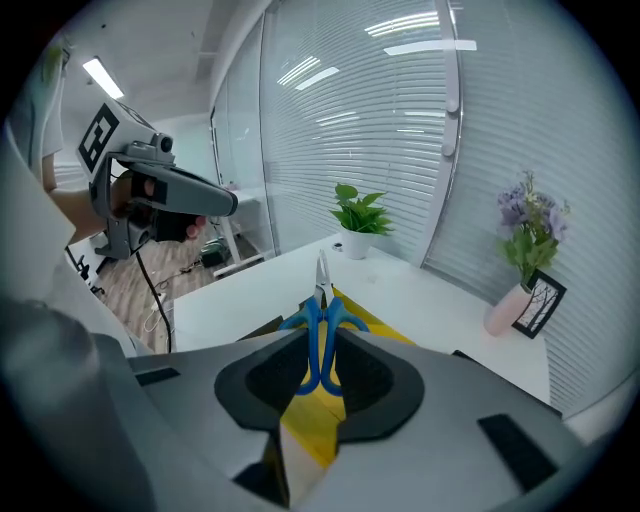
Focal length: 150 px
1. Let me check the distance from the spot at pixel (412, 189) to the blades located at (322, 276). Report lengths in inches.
Approx. 16.2 inches
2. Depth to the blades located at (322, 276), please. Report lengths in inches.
Approx. 5.7 inches
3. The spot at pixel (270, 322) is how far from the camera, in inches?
Approx. 8.2 inches
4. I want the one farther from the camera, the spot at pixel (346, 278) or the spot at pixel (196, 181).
The spot at pixel (346, 278)
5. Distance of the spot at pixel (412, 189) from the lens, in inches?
Approx. 15.0 inches
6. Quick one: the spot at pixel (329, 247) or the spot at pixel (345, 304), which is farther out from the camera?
The spot at pixel (329, 247)
